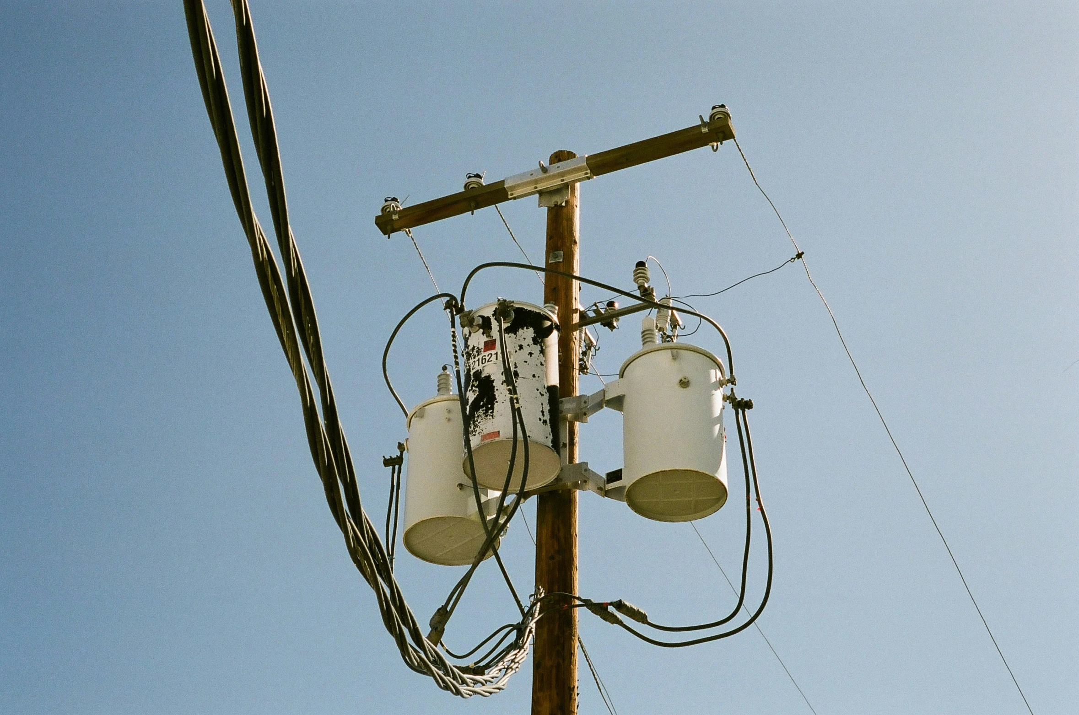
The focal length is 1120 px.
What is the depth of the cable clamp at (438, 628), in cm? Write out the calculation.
Endpoints: (445, 605), (431, 642)
Physical size ≈ 19.0 cm
Size in the image = √((445 − 431)² + (642 − 605)²) = 40 px
Distance from the camera = focal length × physical size ÷ size in the image = 1120 × 19.0 ÷ 40 = 532.0 cm
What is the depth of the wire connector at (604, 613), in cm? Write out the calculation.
Endpoints: (588, 601), (623, 624)
Physical size ≈ 20.2 cm
Size in the image = √((623 − 588)² + (624 − 601)²) = 42 px
Distance from the camera = focal length × physical size ÷ size in the image = 1120 × 20.2 ÷ 42 = 538.7 cm
